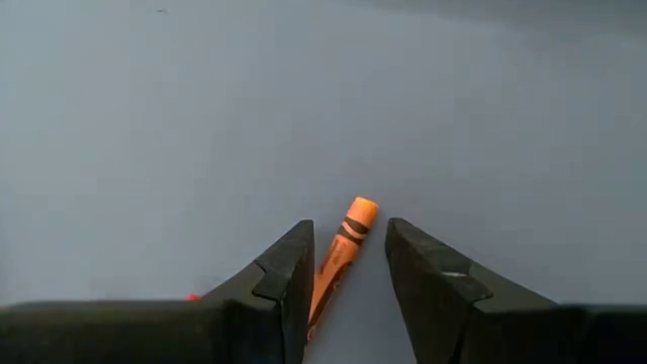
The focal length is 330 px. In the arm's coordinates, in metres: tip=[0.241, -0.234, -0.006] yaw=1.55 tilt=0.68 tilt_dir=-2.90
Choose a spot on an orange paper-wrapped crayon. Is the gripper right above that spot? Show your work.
Orange paper-wrapped crayon: at (362, 211)
Going straight down, the gripper lands at: (353, 237)
Offset right in the picture: about 0.004 m
Offset up in the picture: about 0.008 m
Picture right, in the arm's axes = (cos(yaw), sin(yaw)) = (cos(1.55), sin(1.55)) = (0.021, 1.000)
Picture up, in the arm's axes = (-sin(yaw), cos(yaw)) = (-1.000, 0.021)
Move = offset right * picture right + offset up * picture up = 0.004 * (0.021, 1.000) + 0.008 * (-1.000, 0.021) = (-0.008, 0.004) m
Target = tip + move = (0.241, -0.234) + (-0.008, 0.004) = (0.233, -0.230) m
Distance to move = sqrt((-0.008)^2 + 0.004^2) = 0.009 m
Lined up (within 0.02 m)? 0.009 < 0.02, so yes
